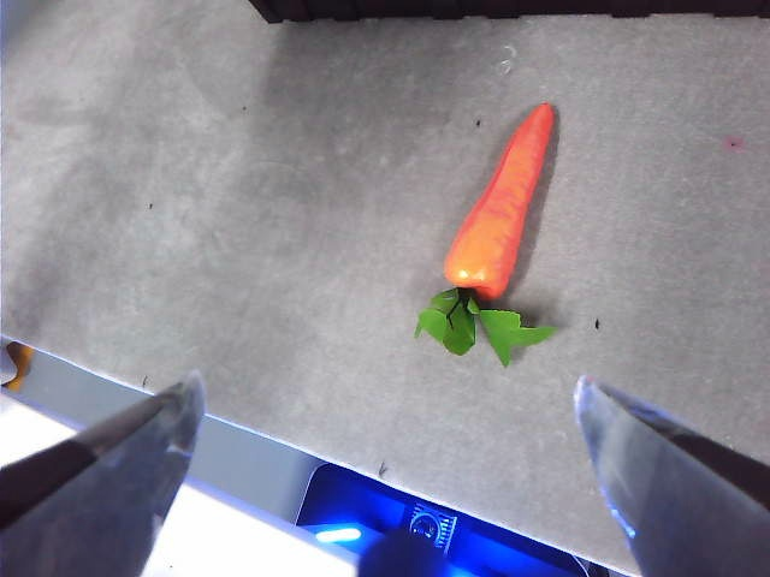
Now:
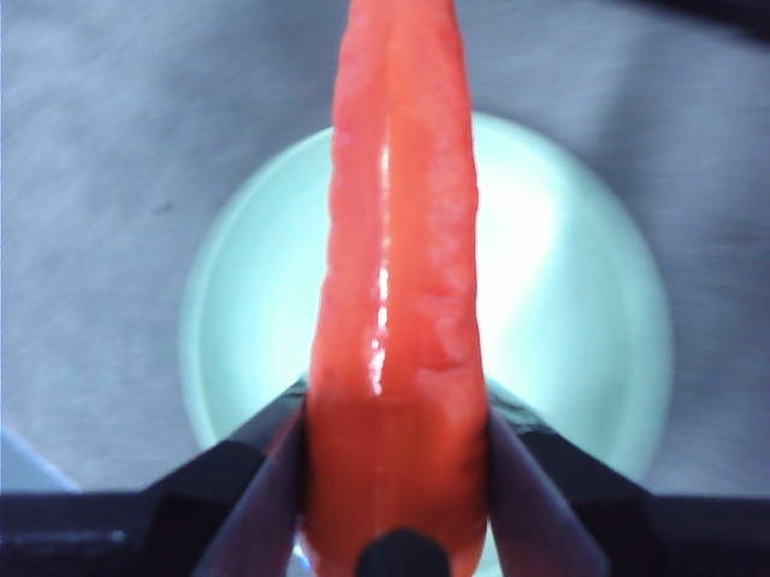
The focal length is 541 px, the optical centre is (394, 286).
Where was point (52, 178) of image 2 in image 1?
[86, 210]
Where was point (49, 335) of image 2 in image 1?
[95, 298]
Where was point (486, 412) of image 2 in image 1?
on the gripper
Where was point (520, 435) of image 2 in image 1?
on the gripper
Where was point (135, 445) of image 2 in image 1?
[153, 341]
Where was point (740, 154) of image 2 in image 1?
[449, 78]
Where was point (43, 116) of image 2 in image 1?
[76, 177]
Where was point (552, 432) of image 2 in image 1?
on the gripper
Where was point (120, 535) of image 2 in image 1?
on the gripper
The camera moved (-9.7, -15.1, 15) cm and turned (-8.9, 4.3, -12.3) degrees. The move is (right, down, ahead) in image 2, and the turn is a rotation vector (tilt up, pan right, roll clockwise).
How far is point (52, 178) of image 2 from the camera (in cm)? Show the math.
Match in image 1: (86, 210)
Lens distortion: small
With the camera's turn undone = (86, 210) rotated by (8.9, -4.3, 12.3) degrees = (49, 41)
Shift in y = 41 - 178 = -137 px
Pixels from centre = 41 - 286 = -245 px
Depth = (focal length * move down - pixels from centre * move ahead) / shift = (541 * (-15.1) - (-245) * 15) / (-137) = (-8169.1 - (-3675)) / (-137) = -4494.1 / (-137) = 32.8 cm
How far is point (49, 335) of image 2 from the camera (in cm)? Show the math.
Match in image 1: (95, 298)
Lens distortion: small
With the camera's turn undone = (95, 298) rotated by (8.9, -4.3, 12.3) degrees = (48, 140)
Shift in y = 140 - 335 = -195 px
Pixels from centre = 140 - 286 = -146 px
Depth = (focal length * move down - pixels from centre * move ahead) / shift = (541 * (-15.1) - (-146) * 15) / (-195) = (-8169.1 - (-2190)) / (-195) = -5979.1 / (-195) = 30.7 cm
